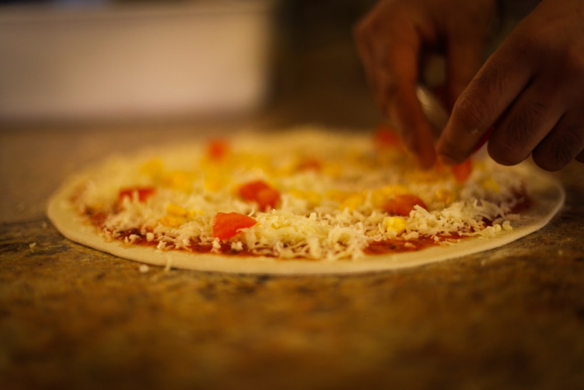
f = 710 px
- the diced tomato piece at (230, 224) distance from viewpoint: 35 cm
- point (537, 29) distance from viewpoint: 32 cm
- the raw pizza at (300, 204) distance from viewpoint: 38 cm
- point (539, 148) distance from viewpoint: 35 cm
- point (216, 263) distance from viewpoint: 33 cm
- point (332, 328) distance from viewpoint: 28 cm
